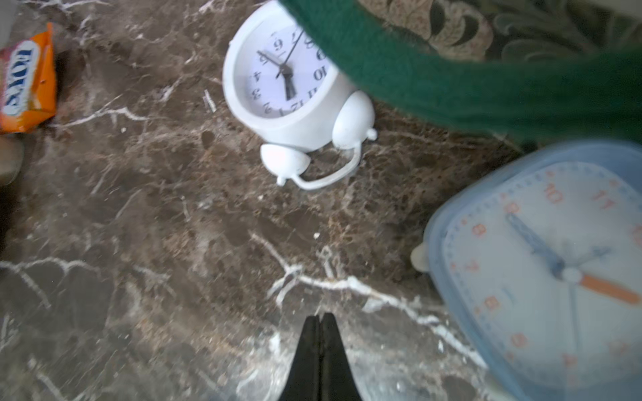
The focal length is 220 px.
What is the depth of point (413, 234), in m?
0.141
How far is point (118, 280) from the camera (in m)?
0.218
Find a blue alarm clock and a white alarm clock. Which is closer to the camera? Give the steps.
Blue alarm clock: pixel (533, 243), depth ≈ 9.7 cm
White alarm clock: pixel (291, 96), depth ≈ 15.0 cm
Depths: 9.7 < 15.0
Answer: blue alarm clock
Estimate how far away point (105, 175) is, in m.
0.246
